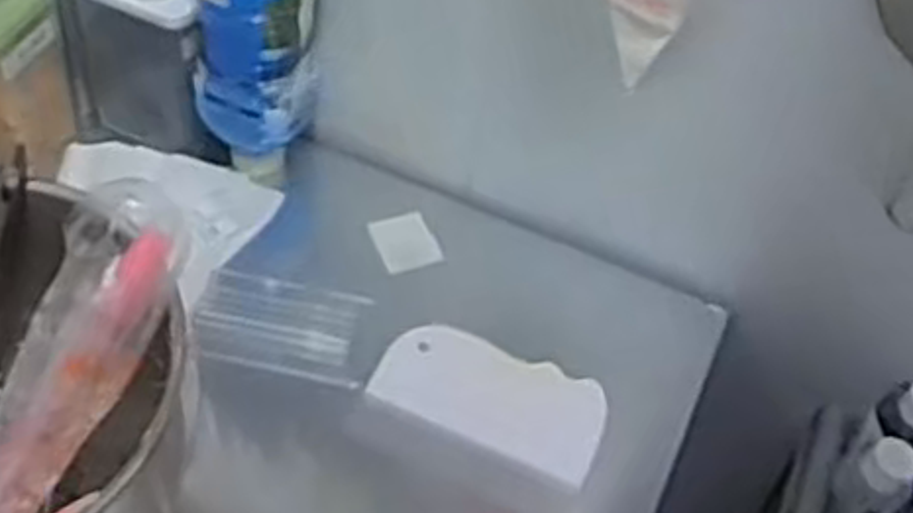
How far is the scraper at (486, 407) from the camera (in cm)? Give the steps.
Endpoints: (387, 347), (601, 443)
True size ≈ 15.9 cm
Size in the image = √((601 − 387)² + (443 − 347)²) = 235 px
Focal length ≈ 1270 px
Depth = focal length × true size / size in the image = 1270 × 15.9 / 235 = 85.9 cm
